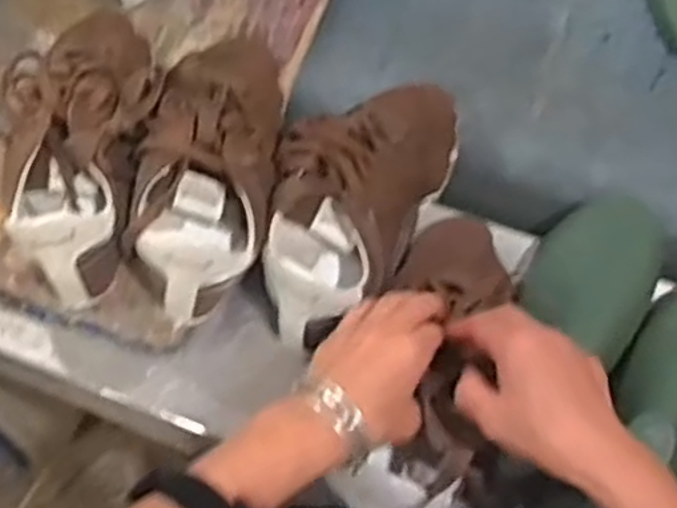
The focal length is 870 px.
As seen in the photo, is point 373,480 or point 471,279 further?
point 471,279

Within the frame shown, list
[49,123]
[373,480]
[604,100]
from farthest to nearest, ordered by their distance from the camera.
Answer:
[604,100] > [49,123] > [373,480]

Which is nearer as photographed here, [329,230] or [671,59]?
[329,230]

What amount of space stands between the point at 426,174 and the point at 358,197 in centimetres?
8.1

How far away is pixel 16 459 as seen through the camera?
3.916ft

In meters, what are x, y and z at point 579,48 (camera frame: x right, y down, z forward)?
(0.236, -0.203, 0.842)

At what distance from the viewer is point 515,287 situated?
0.679 metres

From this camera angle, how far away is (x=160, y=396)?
2.133 ft

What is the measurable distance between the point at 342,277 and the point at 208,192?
12.3cm

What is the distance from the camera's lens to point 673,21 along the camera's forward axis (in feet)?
2.772

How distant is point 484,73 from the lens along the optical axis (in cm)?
82.7

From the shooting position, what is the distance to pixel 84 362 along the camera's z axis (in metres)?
0.652

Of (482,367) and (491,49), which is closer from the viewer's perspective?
(482,367)

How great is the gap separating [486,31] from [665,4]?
0.598 feet

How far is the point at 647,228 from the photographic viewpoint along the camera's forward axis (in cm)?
70.6

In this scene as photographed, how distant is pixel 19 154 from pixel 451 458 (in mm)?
378

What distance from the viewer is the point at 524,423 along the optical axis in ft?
1.657

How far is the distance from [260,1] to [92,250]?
1.000 feet

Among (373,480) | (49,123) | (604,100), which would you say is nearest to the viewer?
(373,480)

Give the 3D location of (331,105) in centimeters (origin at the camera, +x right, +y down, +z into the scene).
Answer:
(-0.7, -13.9, 79.6)

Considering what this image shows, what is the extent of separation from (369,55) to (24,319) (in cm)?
38.6

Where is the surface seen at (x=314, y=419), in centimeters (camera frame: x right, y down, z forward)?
(-1.5, 9.3, 51.9)

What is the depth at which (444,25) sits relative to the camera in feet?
2.742
